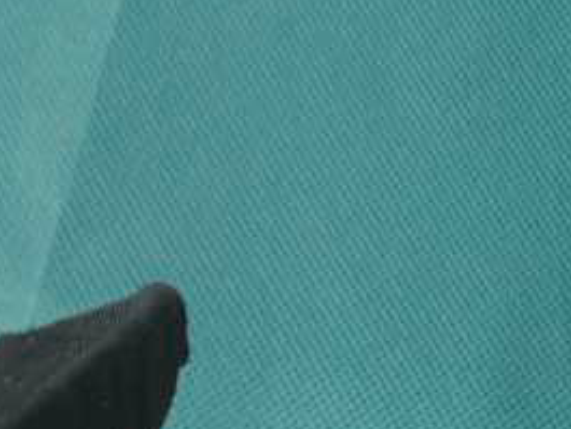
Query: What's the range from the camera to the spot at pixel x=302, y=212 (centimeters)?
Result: ~25.1 centimeters
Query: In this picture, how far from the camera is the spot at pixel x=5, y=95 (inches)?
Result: ~10.1 inches
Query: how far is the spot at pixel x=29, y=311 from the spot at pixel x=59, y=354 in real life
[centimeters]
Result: ~12.3 centimeters
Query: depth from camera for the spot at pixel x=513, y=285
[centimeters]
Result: ~24.8 centimeters
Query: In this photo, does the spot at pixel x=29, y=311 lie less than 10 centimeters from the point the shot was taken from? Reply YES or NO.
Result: NO
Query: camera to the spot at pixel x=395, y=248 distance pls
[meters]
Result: ~0.249 meters
